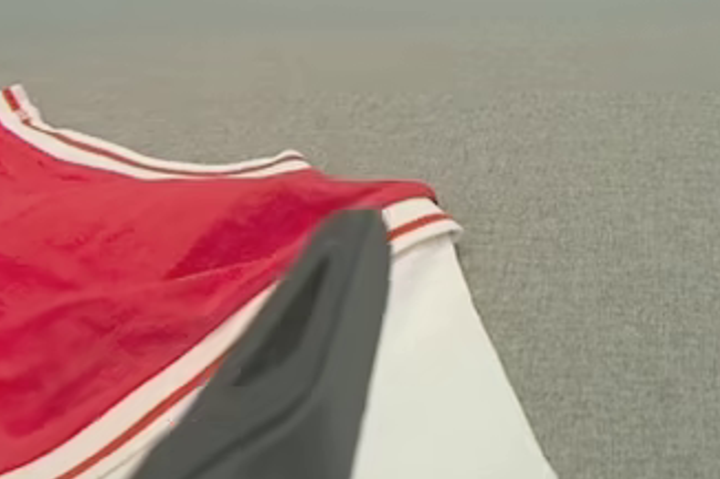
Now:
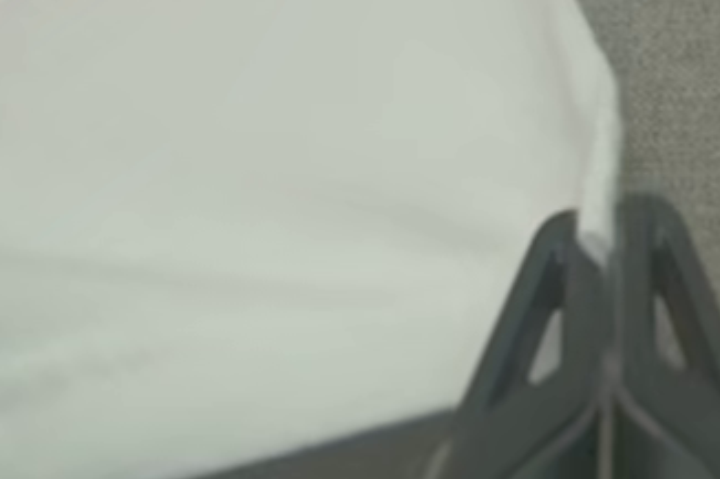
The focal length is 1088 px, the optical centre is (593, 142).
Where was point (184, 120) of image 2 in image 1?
out of view
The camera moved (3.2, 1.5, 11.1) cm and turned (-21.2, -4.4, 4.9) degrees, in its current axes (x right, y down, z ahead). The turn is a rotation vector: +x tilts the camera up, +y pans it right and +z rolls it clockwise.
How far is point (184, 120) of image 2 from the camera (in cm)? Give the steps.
Same point in image 1: out of view, so can't triangulate
Depth ≈ 13.5 cm
